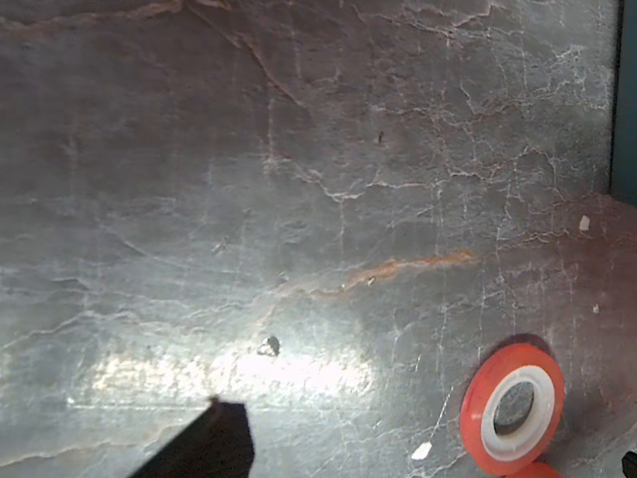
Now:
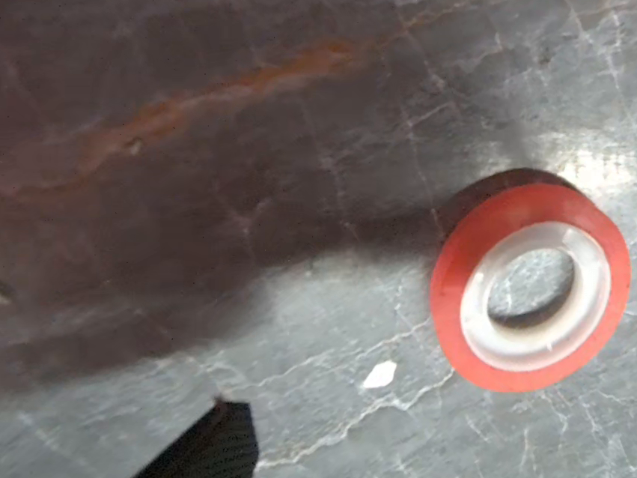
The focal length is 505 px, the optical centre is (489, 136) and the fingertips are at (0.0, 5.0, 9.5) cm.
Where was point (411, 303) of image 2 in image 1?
[452, 403]
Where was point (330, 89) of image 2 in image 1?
[458, 272]
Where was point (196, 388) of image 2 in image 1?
[331, 436]
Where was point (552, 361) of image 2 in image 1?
[515, 458]
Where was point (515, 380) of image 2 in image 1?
[495, 466]
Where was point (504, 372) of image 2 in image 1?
[492, 459]
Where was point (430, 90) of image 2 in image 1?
[497, 282]
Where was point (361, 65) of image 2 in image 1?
[474, 263]
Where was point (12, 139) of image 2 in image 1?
[324, 264]
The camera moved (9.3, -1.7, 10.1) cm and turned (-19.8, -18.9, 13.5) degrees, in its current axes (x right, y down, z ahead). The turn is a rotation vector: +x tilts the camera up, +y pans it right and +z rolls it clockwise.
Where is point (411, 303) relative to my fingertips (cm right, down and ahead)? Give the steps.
Match in image 1: (452, 403)
Lens distortion: small
With the camera's turn undone = (452, 403) rotated by (19.8, 18.9, -13.5) degrees = (657, 197)
Disparity in x = 657 - 411 = 246 px
Pixels from centre = 657 - 489 = 168 px
Depth = (focal length · move right - pixels from centre · move ahead) / disparity = (505 · 9.3 - 168 · 10.1) / 246 = (4696.5 - 1696.8) / 246 = 2999.7 / 246 = 12.2 cm
Right of the camera ≈ -1.9 cm
Down from the camera ≈ 3.8 cm
From the fingertips = (right, down, depth) - fingertips = (-1.9, 3.8, 12.2) - (0.0, 5.0, 9.5) = (-1.9, -1.2, 2.7) cm
If I closed now, would that point be between the fingertips? no
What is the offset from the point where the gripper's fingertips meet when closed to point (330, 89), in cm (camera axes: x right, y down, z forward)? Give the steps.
Match in image 1: (458, 272)
Lens distortion: small
With the camera's turn undone = (458, 272) rotated by (19.8, 18.9, -13.5) degrees = (639, 79)
Disparity in x = 639 - 330 = 309 px
Pixels from centre = 639 - 489 = 150 px
Depth = (focal length · move right - pixels from centre · move ahead) / disparity = (505 · 9.3 - 150 · 10.1) / 309 = (4696.5 - 1515) / 309 = 3181.5 / 309 = 10.3 cm
Right of the camera = (x - centre x) · depth / focal length = (330 - 489) · 10.3 / 505 = -3.2 cm
Down from the camera = (y - centre y) · depth / focal length = (89 - 136) · 10.3 / 505 = -1.0 cm
From the fingertips = (right, down, depth) - fingertips = (-3.2, -1.0, 10.3) - (0.0, 5.0, 9.5) = (-3.2, -6.0, 0.8) cm
If I closed now, would that point be between the fingertips? no
